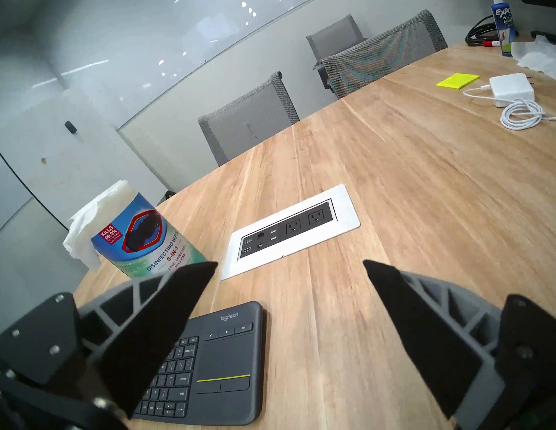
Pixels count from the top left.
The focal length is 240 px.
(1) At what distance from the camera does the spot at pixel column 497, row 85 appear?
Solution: 13.7 inches
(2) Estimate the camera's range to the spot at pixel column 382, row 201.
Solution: 13.6 inches
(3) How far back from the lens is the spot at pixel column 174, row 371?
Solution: 11.6 inches
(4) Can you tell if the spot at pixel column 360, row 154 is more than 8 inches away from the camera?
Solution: Yes
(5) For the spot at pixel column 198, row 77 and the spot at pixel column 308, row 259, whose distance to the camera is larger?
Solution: The spot at pixel column 198, row 77
